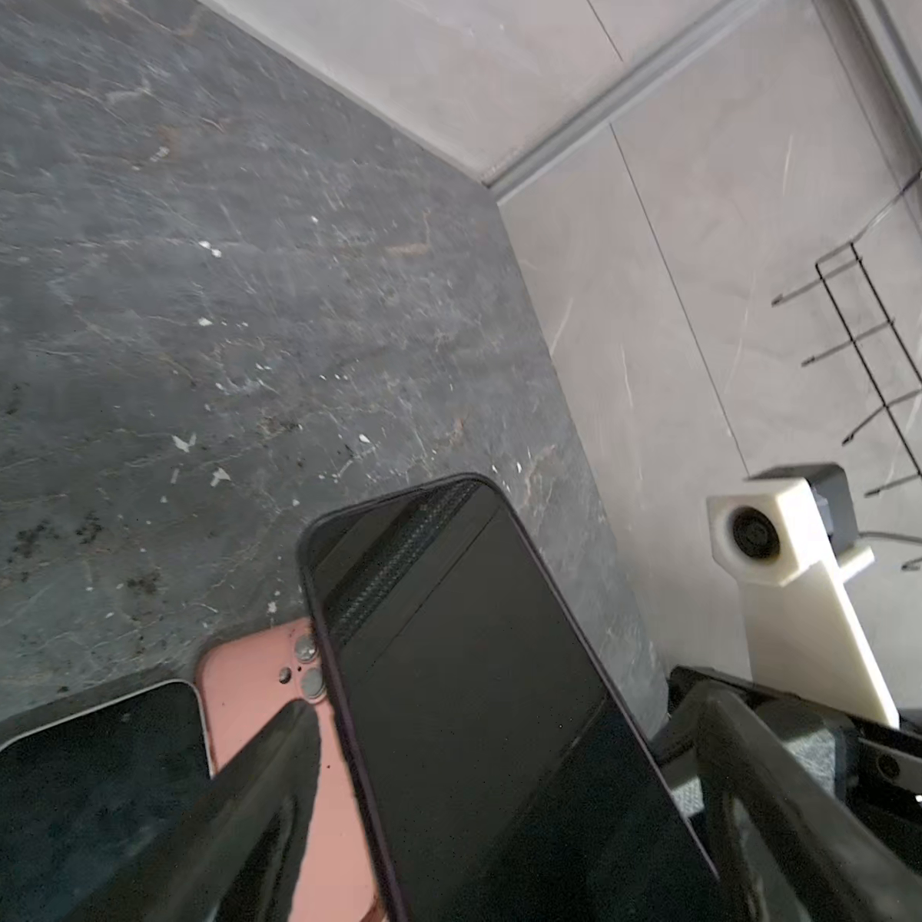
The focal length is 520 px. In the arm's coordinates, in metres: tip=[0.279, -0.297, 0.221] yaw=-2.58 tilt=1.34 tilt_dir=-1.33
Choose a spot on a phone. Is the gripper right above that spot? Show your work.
Phone: at (263, 670)
Where the gripper would land: (75, 823)
Gap right in the image ≈ 0.053 m
Gap up in the image ≈ 0.064 m
Image right, in the arm's axes = (cos(yaw), sin(yaw)) = (cos(-2.58), sin(-2.58)) = (-0.846, -0.533)
Image up, in the arm's axes = (-sin(yaw), cos(yaw)) = (0.533, -0.846)
Move = gap right × image right + gap up × image up = 0.053 × (-0.846, -0.533) + 0.064 × (0.533, -0.846) = (-0.011, -0.082) m
Target = tip + move = (0.279, -0.297) + (-0.011, -0.082) = (0.268, -0.379) m
Length of the move = √((-0.011)² + (-0.082)²) = 0.083 m
Lined up (within 0.02 m)? 0.083 ≥ 0.02, so no
